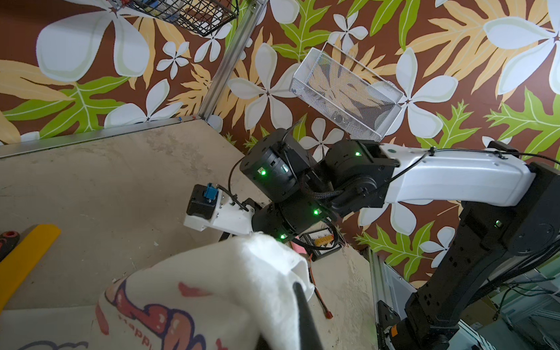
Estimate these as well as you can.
Seen from the camera, the spot at pixel (423, 124) lies at a depth of 60.8 cm.
From the camera's viewpoint, the closer of the spot at pixel (318, 212) and the spot at pixel (72, 132) is the spot at pixel (318, 212).
Straight-line distance, the spot at pixel (464, 179) to the spot at pixel (415, 111): 41.1 cm.
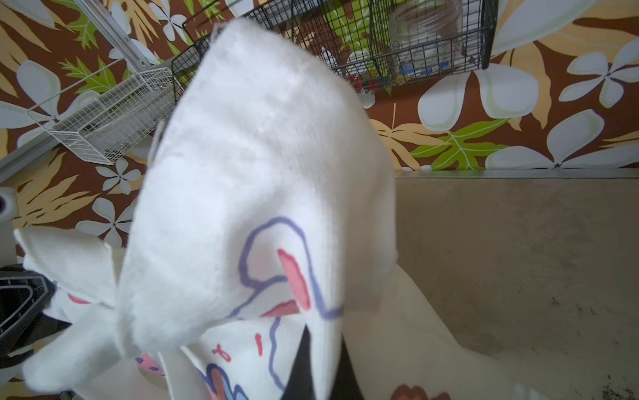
Seen from the camera, the spot at pixel (288, 177) lies at a depth of 5.9 cm.
From the camera's viewpoint, the closer of the spot at pixel (500, 337) and the spot at pixel (493, 187) is the spot at pixel (500, 337).
Straight-line distance, the spot at pixel (493, 187) to the spot at pixel (184, 128): 55.3 cm.
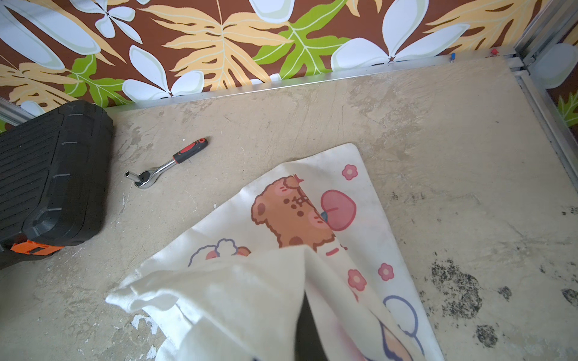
Seen from the camera, the spot at pixel (489, 149) lies at a depth of 28.4 cm.
From the camera's viewpoint, the closer of the spot at pixel (79, 279) and the spot at pixel (408, 250) is the spot at pixel (408, 250).
Straight-line distance, the spot at pixel (509, 23) to the spot at pixel (404, 308): 46.0 cm.
